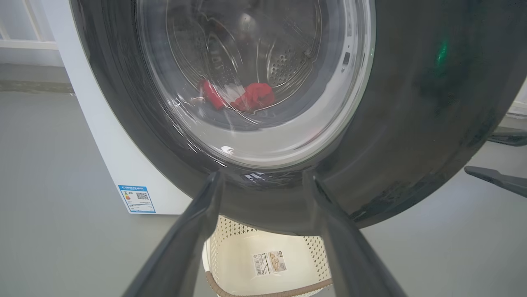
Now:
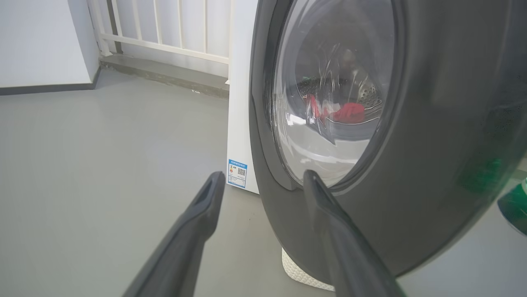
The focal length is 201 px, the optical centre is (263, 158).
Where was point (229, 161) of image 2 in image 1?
[119, 187]
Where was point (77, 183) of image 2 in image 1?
out of view
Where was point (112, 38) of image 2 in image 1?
out of view
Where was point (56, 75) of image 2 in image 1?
out of view
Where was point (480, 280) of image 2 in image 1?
[413, 230]
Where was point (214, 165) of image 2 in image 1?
[111, 191]
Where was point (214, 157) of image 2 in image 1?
[110, 179]
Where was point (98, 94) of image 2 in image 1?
out of view
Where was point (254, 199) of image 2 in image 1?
[172, 220]
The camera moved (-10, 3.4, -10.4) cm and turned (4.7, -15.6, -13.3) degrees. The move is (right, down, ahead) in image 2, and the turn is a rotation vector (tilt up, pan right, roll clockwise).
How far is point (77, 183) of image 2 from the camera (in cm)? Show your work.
In image 1: out of view, so can't triangulate
Estimated depth ~ 59.4 cm
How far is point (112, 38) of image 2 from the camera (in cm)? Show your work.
In image 1: out of view, so can't triangulate
Estimated depth ~ 124.4 cm
